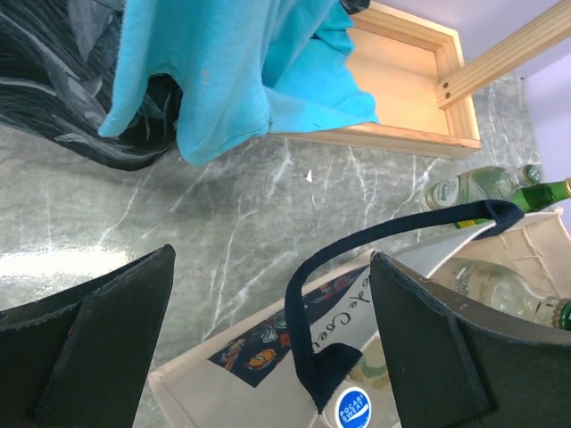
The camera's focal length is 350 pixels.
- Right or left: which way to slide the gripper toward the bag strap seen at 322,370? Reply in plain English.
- The side of the gripper that the bag strap seen at 322,370 is on is the right.
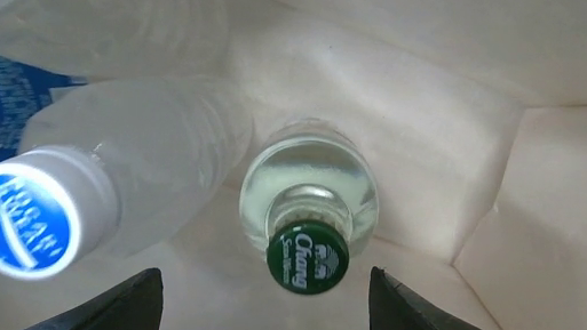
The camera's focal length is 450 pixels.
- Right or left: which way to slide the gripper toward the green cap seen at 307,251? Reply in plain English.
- The side of the gripper that the green cap seen at 307,251 is on is the right.
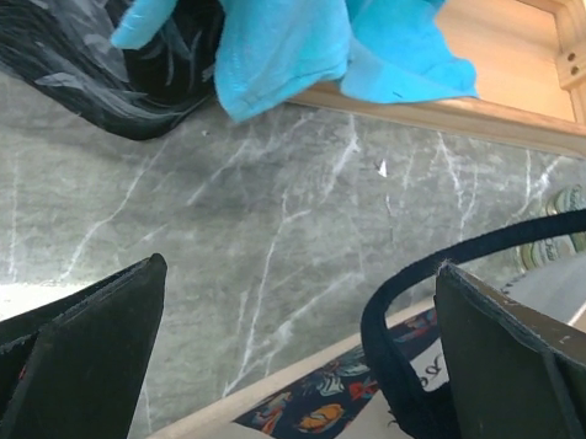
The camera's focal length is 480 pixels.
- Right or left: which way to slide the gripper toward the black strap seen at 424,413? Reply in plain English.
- The side of the gripper that the black strap seen at 424,413 is on is the right.
